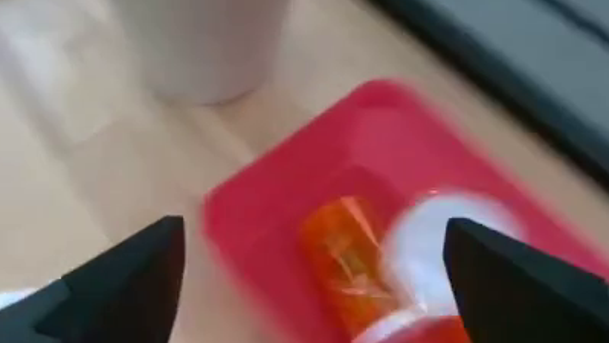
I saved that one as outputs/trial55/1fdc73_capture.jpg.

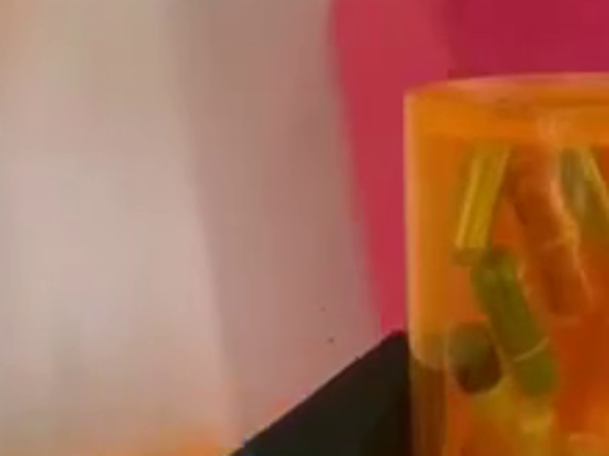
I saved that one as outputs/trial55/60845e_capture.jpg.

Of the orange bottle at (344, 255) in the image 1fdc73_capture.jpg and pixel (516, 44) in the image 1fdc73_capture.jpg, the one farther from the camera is pixel (516, 44) in the image 1fdc73_capture.jpg.
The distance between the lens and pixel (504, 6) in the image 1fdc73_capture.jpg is 181.0 cm.
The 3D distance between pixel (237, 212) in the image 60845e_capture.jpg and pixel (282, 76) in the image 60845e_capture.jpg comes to 3.7 cm.
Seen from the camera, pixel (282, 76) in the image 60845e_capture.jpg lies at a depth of 23.1 cm.
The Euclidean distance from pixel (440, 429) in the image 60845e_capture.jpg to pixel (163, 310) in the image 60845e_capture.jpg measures 13.0 cm.
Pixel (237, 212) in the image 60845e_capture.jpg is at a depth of 22.1 cm.
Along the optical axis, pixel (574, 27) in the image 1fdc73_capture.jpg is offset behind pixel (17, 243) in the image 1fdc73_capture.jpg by 154.3 cm.
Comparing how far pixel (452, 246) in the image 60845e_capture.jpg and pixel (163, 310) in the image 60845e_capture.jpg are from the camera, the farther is pixel (163, 310) in the image 60845e_capture.jpg.
